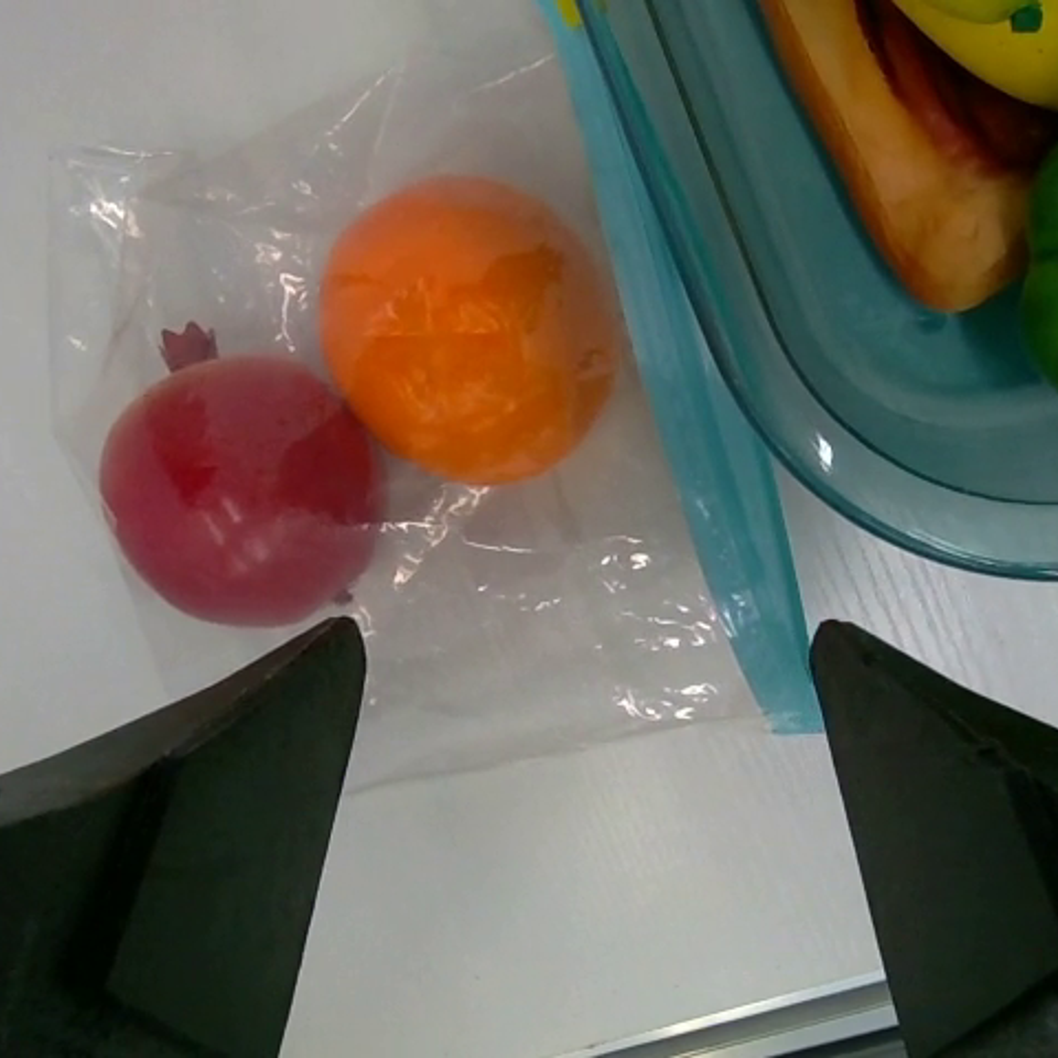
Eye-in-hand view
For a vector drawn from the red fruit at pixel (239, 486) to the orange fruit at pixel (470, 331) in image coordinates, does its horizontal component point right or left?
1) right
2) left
1)
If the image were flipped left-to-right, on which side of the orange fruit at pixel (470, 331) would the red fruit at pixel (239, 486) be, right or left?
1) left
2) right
2)
